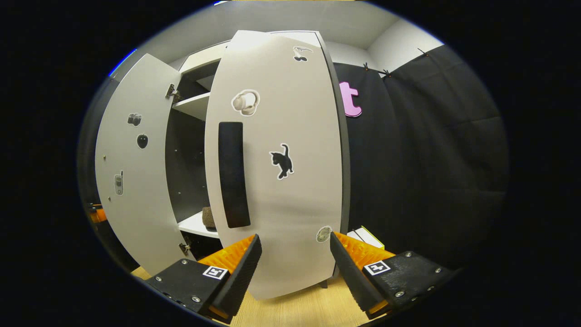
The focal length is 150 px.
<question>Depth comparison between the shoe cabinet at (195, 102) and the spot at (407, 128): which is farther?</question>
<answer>The spot at (407, 128)</answer>
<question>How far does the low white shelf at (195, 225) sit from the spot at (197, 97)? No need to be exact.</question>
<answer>47 cm</answer>
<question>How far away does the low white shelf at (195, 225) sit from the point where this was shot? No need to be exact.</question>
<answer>37 cm</answer>
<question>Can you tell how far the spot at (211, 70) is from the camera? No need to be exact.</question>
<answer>36 cm</answer>
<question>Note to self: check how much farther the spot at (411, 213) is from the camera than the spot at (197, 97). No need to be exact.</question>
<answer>36 cm</answer>
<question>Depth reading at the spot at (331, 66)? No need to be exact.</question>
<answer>29 cm</answer>
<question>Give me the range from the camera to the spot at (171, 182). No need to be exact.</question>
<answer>35 cm</answer>
